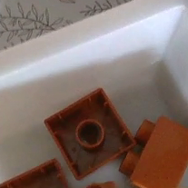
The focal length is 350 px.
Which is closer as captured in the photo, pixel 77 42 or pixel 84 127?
pixel 77 42

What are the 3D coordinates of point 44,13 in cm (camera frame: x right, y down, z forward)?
(-3.0, -4.8, 20.9)

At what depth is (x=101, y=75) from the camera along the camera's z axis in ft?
0.52

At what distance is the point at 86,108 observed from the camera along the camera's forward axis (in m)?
0.17

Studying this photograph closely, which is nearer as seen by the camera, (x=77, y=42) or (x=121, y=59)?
(x=77, y=42)

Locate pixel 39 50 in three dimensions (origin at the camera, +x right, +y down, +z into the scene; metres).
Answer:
(-0.019, -0.015, 0.120)

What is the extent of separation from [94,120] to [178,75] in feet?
0.14

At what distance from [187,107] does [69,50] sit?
65 mm

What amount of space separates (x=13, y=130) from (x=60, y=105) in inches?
1.16

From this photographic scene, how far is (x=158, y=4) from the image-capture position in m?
0.12

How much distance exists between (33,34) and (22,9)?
1.8 centimetres

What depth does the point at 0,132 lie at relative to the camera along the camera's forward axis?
0.596 feet

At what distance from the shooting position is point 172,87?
168 millimetres

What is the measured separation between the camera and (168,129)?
155 millimetres

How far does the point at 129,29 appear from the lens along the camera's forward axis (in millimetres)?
124

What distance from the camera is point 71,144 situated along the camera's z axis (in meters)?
0.17

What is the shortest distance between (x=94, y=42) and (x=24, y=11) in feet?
0.33

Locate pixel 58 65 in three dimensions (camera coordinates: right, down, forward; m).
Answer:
(-0.013, -0.011, 0.132)

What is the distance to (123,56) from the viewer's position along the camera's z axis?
0.480 feet

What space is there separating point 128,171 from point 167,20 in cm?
7.2
